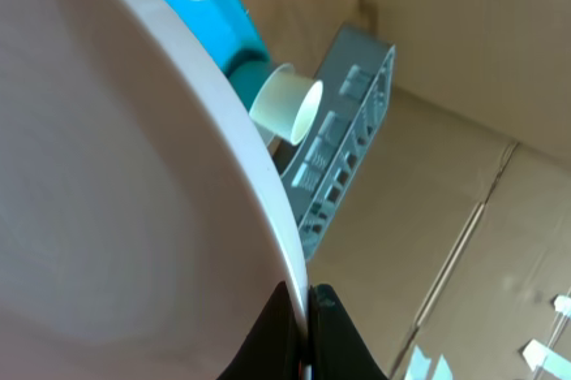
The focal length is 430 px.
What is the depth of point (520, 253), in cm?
111.5
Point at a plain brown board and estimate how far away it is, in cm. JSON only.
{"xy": [429, 168], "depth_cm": 118.9}
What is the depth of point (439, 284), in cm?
113.8
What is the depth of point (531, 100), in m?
0.86
